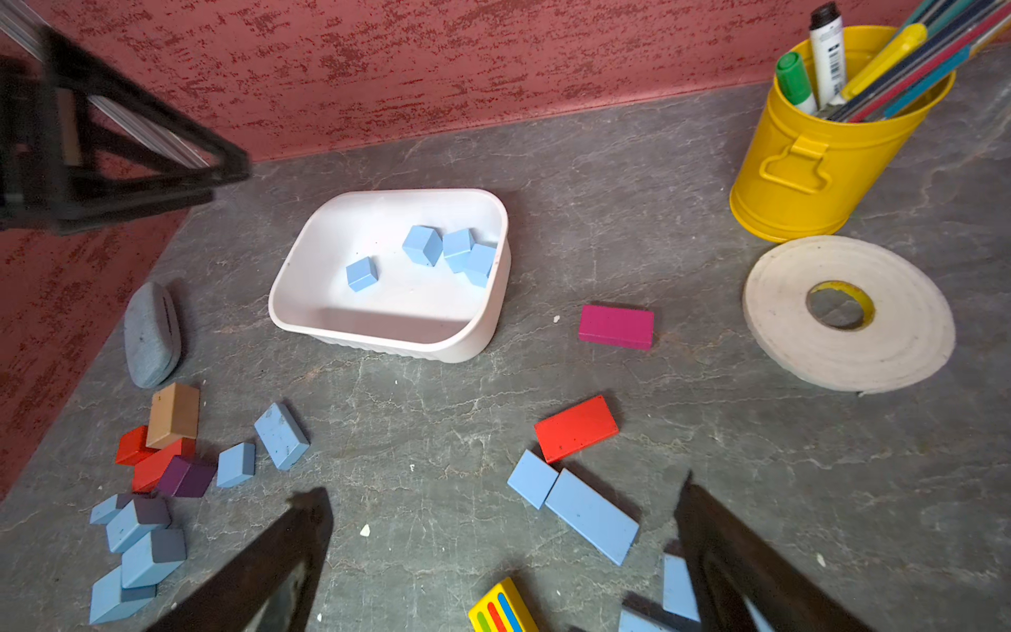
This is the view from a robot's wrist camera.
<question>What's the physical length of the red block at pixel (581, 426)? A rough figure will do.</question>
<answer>Approximately 6 centimetres.</answer>
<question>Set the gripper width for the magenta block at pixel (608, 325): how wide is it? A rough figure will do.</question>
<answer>Approximately 3 centimetres.</answer>
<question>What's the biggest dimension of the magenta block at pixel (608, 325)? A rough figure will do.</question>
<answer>Approximately 6 centimetres.</answer>
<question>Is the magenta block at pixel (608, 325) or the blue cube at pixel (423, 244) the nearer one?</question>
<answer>The magenta block.</answer>
